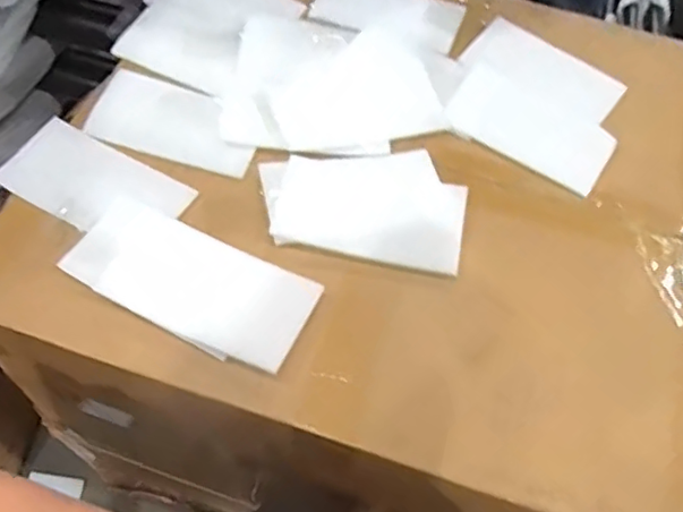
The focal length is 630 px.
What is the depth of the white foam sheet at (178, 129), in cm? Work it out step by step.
Edges: (95, 101), (254, 154)
Real size ≈ 14.1 cm
Size in pixels = √((254 − 95)² + (154 − 101)²) = 168 px
Depth = focal length × real size / size in pixels = 630 × 14.1 / 168 = 52.9 cm
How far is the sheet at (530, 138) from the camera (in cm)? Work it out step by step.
Edges: (456, 91), (604, 170)
Real size ≈ 15.2 cm
Size in pixels = √((604 − 456)² + (170 − 91)²) = 168 px
Depth = focal length × real size / size in pixels = 630 × 15.2 / 168 = 57.0 cm
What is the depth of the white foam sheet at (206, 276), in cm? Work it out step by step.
Edges: (81, 238), (299, 334)
Real size ≈ 17.1 cm
Size in pixels = √((299 − 81)² + (334 − 238)²) = 238 px
Depth = focal length × real size / size in pixels = 630 × 17.1 / 238 = 45.3 cm
